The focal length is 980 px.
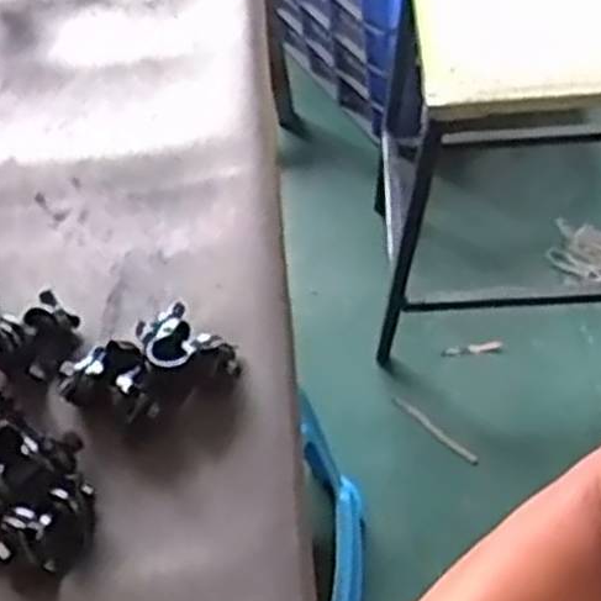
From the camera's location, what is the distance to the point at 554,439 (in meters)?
1.341

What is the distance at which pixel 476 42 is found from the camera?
1296mm

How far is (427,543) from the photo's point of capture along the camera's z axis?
1.301 metres

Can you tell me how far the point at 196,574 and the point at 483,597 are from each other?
0.568 ft

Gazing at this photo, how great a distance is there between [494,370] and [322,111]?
0.580m

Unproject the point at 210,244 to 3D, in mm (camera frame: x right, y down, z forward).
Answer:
(-60, -37, 669)

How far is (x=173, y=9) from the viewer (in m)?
0.800

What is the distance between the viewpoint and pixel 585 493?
45.3 centimetres

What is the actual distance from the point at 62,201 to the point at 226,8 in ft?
0.670

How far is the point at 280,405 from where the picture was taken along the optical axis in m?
0.605

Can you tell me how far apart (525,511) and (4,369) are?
32.4cm

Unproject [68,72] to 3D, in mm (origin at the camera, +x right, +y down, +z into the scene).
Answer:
(-182, -180, 793)

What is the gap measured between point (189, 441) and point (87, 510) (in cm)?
7.0

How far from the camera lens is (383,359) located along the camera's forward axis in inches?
55.96

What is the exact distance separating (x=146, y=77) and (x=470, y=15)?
0.659m

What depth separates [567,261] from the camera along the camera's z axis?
148.8 centimetres

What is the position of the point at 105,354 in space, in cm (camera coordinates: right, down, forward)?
(-11.5, 3.3, 59.4)

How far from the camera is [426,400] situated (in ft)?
4.560
